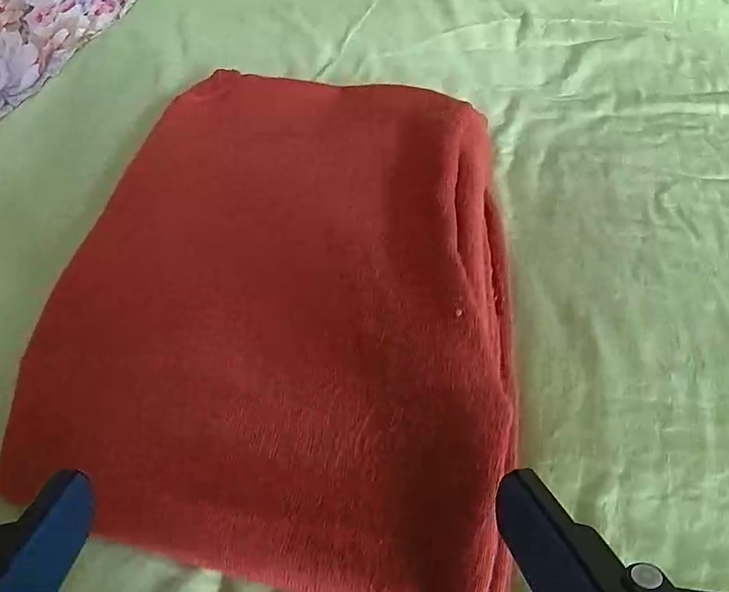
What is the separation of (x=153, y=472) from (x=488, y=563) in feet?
0.392

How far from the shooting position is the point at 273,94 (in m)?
0.301

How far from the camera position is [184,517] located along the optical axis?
14.7 cm

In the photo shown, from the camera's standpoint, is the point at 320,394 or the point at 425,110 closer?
the point at 320,394

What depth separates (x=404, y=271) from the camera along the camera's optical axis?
0.623 ft

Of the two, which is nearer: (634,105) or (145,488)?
(145,488)

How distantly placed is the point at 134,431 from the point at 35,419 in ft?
0.196

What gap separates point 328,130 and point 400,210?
0.282 ft

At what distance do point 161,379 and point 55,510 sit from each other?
10.1cm

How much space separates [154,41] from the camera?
0.464m

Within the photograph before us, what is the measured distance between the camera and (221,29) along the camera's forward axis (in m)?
0.427

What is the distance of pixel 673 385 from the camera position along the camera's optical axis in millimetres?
166

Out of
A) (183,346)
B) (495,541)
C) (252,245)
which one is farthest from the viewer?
(252,245)

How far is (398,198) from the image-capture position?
0.720ft

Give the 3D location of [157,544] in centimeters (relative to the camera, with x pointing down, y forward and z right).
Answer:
(8.8, 14.4, -7.2)

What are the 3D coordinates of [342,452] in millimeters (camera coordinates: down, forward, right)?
(51, 153, -6)

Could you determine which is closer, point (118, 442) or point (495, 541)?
point (495, 541)

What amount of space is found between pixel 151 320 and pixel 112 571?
0.375 feet

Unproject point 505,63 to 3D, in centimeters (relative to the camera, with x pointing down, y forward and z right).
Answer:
(-18.3, 34.0, 11.5)

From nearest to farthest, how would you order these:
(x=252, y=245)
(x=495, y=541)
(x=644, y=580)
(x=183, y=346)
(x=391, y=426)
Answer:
(x=644, y=580) < (x=495, y=541) < (x=391, y=426) < (x=183, y=346) < (x=252, y=245)

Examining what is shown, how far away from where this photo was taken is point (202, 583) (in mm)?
160

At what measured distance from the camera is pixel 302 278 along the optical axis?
7.74 inches

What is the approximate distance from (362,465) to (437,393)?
3.3 cm
